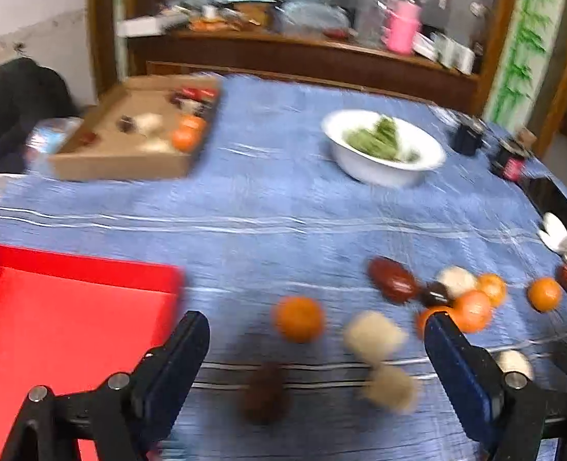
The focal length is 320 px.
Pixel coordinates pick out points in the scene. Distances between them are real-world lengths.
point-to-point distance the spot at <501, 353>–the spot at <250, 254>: 22.9 centimetres
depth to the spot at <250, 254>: 28.1 centimetres
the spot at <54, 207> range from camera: 31.1 centimetres
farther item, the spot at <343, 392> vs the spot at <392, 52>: The spot at <392, 52>
